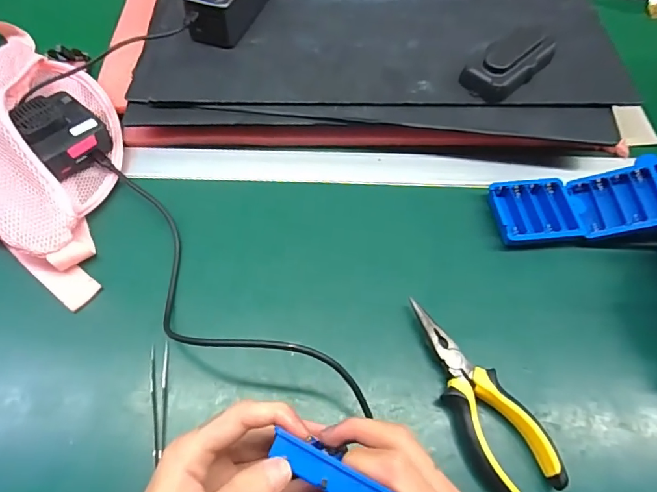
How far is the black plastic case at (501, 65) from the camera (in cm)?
45.8
